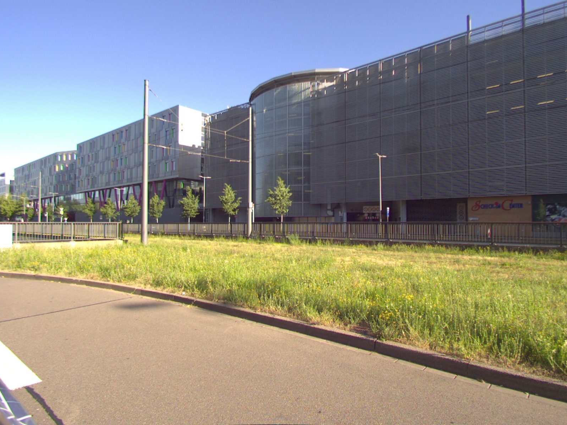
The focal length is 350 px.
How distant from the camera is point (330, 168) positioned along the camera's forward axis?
55.9 meters

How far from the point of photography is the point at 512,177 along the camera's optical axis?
38.1 metres

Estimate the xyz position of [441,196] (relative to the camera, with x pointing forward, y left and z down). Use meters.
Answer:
(42.85, -18.96, -1.95)

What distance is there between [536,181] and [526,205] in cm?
267

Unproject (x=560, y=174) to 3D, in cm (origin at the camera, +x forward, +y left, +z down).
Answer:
(3557, -2742, -368)

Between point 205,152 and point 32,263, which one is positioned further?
point 205,152

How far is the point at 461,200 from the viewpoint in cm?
4534

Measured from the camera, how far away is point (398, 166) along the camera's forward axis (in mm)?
46196

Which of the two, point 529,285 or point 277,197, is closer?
point 529,285

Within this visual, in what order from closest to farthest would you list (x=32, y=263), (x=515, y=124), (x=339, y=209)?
(x=32, y=263) → (x=515, y=124) → (x=339, y=209)

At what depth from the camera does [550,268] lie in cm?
1088

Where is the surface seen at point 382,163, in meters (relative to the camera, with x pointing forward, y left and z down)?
(48.87, -13.60, -6.54)

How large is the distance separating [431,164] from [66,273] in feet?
139

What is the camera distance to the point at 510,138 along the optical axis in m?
38.4

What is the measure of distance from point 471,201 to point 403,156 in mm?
10090

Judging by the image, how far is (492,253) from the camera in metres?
15.7

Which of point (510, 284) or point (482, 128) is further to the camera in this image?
point (482, 128)

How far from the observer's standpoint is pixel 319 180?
54041mm

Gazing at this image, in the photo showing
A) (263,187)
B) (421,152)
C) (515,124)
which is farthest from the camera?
(263,187)

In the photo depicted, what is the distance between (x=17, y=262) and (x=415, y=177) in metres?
42.2

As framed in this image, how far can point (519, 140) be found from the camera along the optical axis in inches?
1493

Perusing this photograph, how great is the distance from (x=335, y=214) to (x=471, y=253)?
39.2 metres

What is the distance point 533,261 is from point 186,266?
12205mm
